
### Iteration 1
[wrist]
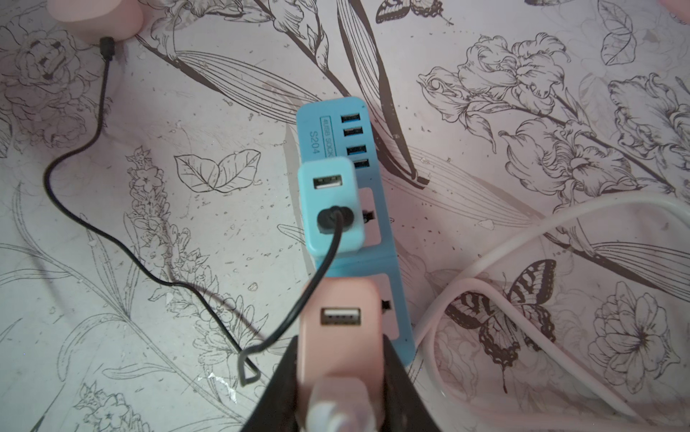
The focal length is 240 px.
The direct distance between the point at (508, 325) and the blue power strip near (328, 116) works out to 0.18 m.

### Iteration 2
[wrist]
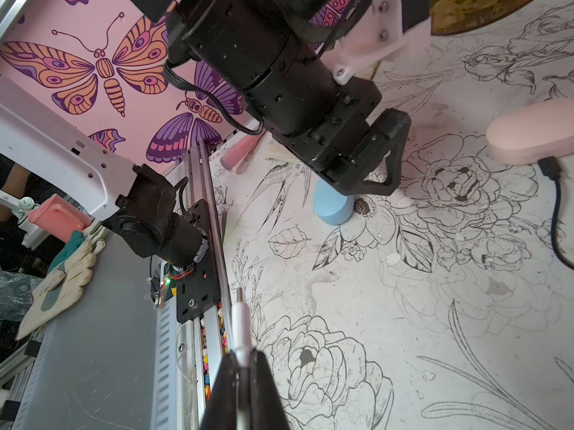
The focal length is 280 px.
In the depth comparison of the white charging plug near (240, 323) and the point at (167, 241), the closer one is the white charging plug near (240, 323).
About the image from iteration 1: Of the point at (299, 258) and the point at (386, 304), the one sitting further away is the point at (299, 258).
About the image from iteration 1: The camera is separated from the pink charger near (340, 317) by 0.07 m.
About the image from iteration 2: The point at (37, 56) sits 0.44 m from the camera.
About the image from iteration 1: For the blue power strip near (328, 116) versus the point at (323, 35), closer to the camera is the blue power strip near (328, 116).
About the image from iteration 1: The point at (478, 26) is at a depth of 0.21 m.
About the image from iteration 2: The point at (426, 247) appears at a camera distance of 0.27 m.
